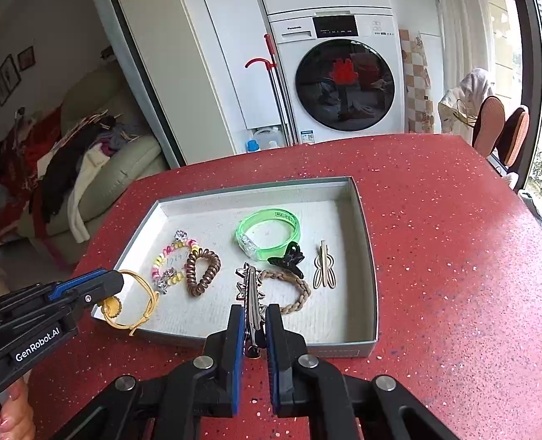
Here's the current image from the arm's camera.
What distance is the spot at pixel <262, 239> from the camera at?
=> 11.8 inches
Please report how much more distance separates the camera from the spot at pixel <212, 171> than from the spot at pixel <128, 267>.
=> 7.2 inches
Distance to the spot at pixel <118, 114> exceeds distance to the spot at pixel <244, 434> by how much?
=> 40.5 inches
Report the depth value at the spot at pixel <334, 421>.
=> 1.8 inches
